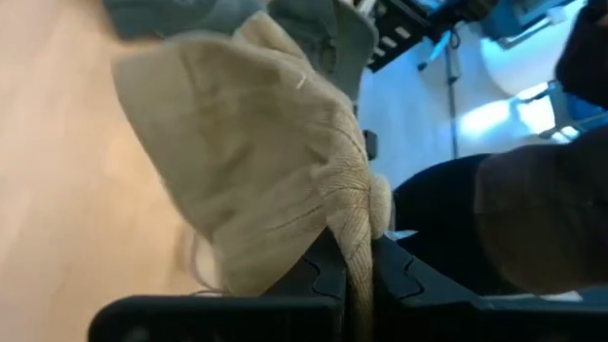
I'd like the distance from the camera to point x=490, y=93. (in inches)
~118.8 inches.
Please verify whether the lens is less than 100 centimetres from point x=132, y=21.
Yes.
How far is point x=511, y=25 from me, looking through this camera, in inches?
~86.8 inches.
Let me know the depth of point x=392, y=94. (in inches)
~82.8 inches.
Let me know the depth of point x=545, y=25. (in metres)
~2.079 metres.
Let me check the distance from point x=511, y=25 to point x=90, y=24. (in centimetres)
~264.8 centimetres.
